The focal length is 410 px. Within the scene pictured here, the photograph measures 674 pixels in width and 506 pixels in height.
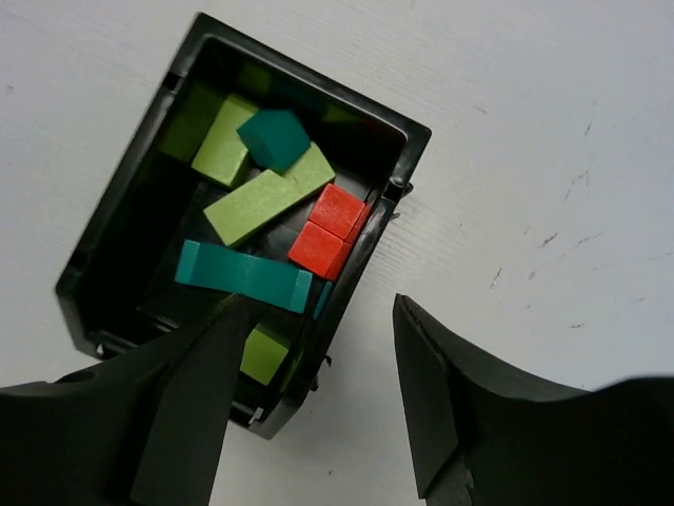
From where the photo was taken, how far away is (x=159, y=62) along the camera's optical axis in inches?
10.25

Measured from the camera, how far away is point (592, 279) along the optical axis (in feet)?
0.906

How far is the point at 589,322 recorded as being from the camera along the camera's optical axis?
27.6 cm

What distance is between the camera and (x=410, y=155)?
0.623 ft

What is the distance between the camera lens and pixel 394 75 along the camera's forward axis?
10.61 inches

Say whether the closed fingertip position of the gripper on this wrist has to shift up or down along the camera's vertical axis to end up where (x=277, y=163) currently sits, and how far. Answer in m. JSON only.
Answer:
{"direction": "up", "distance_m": 0.069}

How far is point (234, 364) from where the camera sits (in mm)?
134

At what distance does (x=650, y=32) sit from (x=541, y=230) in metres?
0.158

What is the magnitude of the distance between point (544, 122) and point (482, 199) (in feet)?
0.225

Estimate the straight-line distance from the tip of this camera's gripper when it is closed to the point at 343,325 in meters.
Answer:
0.119

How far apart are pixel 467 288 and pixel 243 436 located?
0.172 meters

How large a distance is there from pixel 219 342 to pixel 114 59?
23.3cm

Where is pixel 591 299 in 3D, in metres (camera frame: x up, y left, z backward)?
(-0.027, -0.171, -0.276)

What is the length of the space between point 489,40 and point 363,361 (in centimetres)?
22.8

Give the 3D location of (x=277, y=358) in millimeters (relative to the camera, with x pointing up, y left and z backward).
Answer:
(-57, 34, -235)

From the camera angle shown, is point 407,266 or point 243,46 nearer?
point 243,46

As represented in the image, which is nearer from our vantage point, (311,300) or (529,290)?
(311,300)

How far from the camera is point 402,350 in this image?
132 mm

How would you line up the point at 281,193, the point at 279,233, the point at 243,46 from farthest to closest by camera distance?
the point at 279,233 → the point at 281,193 → the point at 243,46

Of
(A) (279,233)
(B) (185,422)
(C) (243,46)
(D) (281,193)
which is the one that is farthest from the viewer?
(A) (279,233)

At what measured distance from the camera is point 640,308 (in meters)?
0.278

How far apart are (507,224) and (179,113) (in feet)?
0.683

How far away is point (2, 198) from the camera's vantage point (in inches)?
9.97

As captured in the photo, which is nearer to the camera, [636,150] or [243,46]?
[243,46]

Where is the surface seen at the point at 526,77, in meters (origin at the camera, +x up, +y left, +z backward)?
(0.122, -0.127, -0.275)

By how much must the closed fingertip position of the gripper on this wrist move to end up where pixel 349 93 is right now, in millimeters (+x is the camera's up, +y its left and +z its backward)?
(94, -12, -43)

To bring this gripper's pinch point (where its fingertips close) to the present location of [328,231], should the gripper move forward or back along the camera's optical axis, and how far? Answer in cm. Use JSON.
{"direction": "forward", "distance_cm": 8.9}
